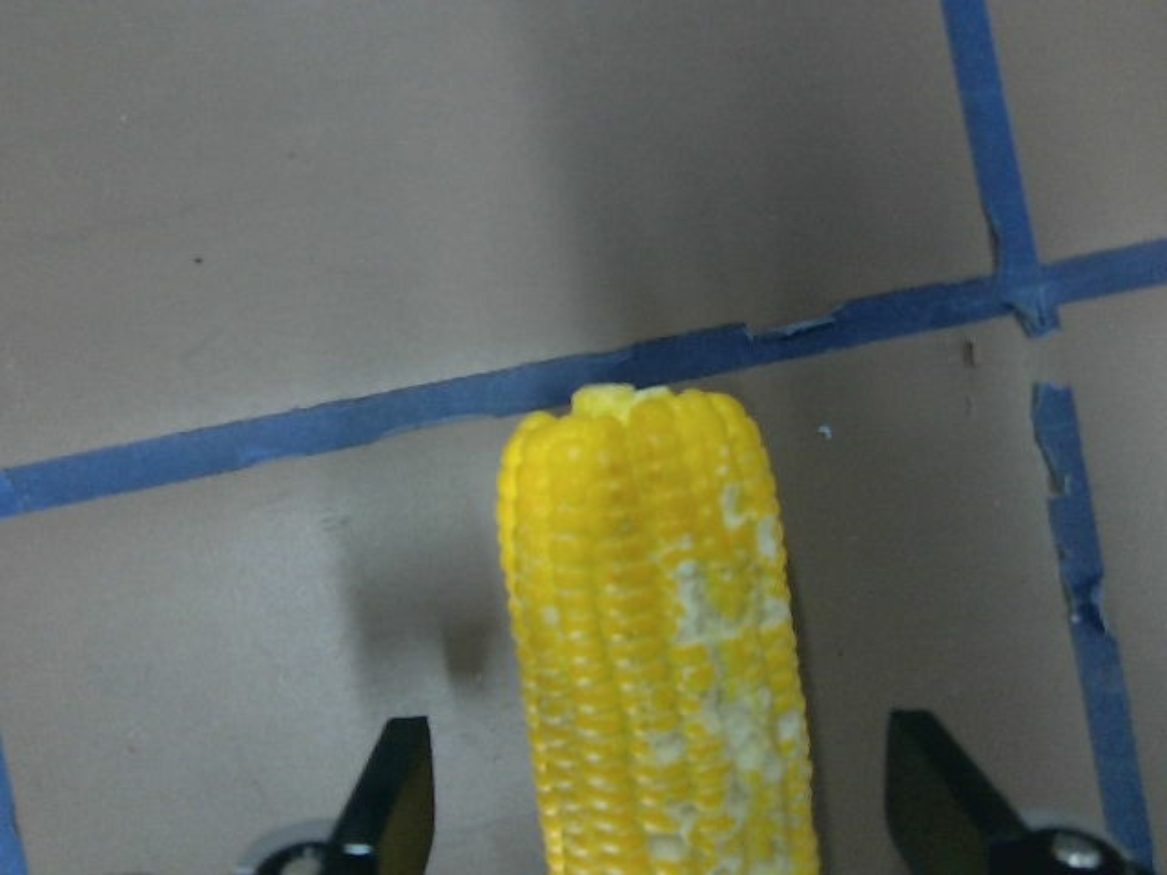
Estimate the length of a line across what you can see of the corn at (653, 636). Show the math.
Physical size: about 4.8 cm
Opposite edges: (519, 653), (790, 619)
Size in pixels = sqrt((790 - 519)^2 + (653 - 619)^2) = 273 px
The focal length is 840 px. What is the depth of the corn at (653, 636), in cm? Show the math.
Distance = focal length * physical size / size in pixels = 840 * 4.8 / 273 = 14.8 cm
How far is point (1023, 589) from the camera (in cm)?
18.5
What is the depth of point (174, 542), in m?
0.18
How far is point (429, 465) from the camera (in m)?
0.18
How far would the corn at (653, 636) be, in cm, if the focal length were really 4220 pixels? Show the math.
Distance = focal length * physical size / size in pixels = 4220 * 4.8 / 273 = 74.2 cm
